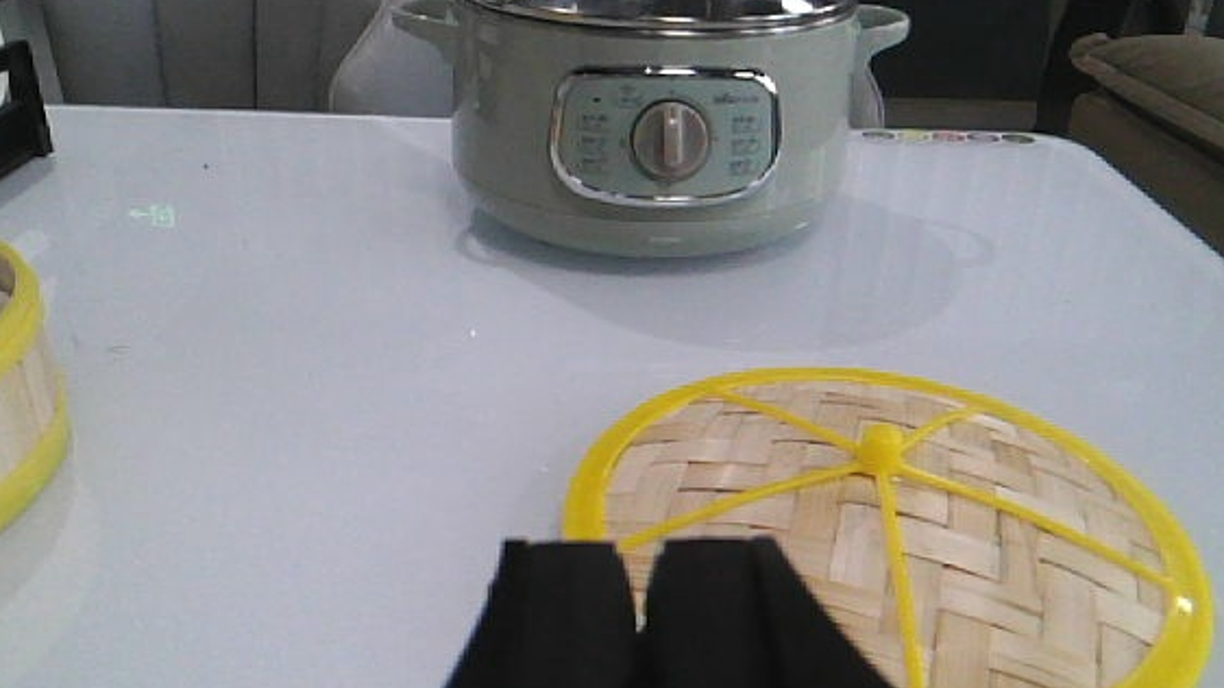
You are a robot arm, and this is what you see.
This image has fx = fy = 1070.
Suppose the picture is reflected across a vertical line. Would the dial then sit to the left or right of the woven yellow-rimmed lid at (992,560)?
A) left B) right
B
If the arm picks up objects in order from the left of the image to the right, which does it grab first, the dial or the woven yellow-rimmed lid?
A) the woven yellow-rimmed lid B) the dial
B
